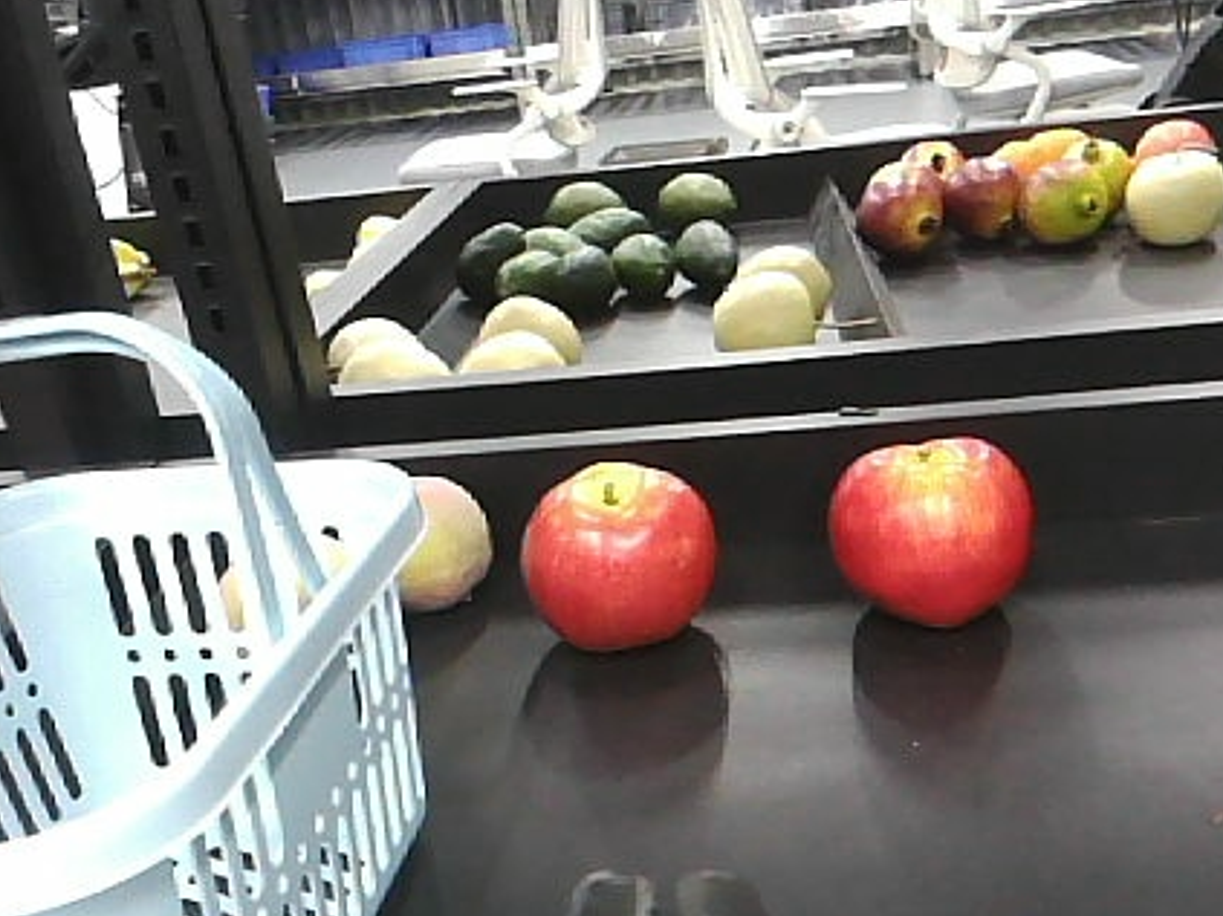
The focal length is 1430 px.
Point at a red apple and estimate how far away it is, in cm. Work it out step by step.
Location: (929, 518)
Edges: (831, 531), (1030, 531)
Span in the image = 1030 - 831 = 199 px
Actual span ≈ 9.5 cm
Depth = focal length × actual span / span in the image = 1430 × 9.5 / 199 = 68.3 cm
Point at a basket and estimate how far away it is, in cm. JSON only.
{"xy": [79, 827], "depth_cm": 34.5}
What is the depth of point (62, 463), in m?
0.886
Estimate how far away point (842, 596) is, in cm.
75.6
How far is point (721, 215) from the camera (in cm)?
147.8
